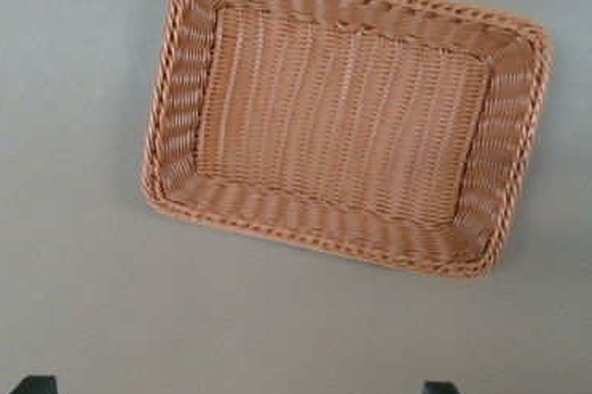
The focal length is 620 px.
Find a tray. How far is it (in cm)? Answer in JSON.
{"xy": [340, 115], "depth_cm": 62.0}
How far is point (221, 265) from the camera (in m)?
0.651
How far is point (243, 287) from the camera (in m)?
0.654
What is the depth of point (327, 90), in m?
0.616
